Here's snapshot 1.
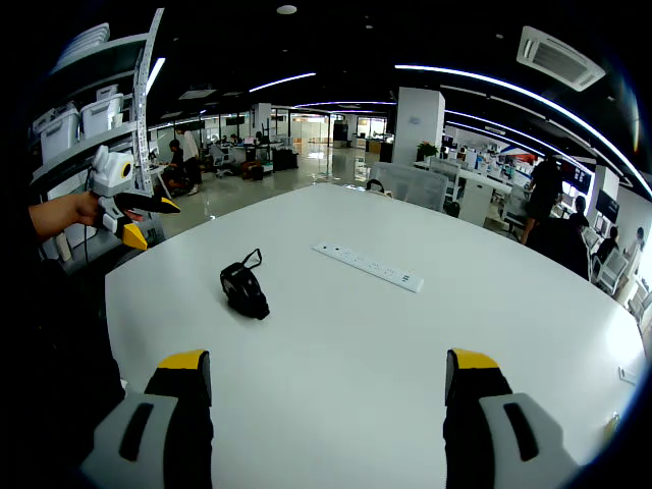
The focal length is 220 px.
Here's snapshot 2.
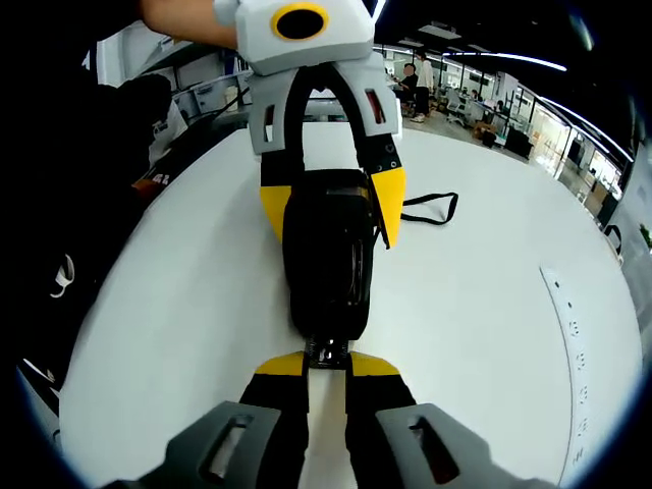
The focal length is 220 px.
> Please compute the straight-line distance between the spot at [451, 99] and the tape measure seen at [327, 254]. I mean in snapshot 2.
approx. 538.2 cm
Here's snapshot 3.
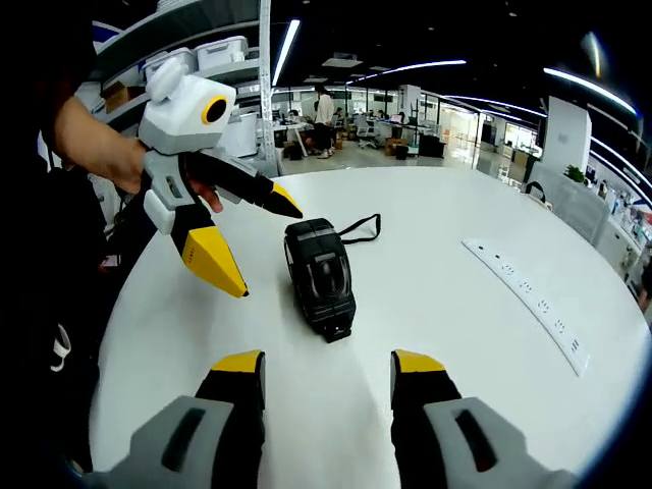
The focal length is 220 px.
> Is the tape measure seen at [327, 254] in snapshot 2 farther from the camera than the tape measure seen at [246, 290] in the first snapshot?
no
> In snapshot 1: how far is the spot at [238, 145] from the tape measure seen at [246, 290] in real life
approx. 545.2 cm
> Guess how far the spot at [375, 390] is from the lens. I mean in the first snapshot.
approx. 25.8 cm
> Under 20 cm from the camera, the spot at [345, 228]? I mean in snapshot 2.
yes
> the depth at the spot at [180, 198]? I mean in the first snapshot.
approx. 334.3 cm
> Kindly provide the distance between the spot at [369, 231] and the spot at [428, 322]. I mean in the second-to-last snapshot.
approx. 9.2 cm
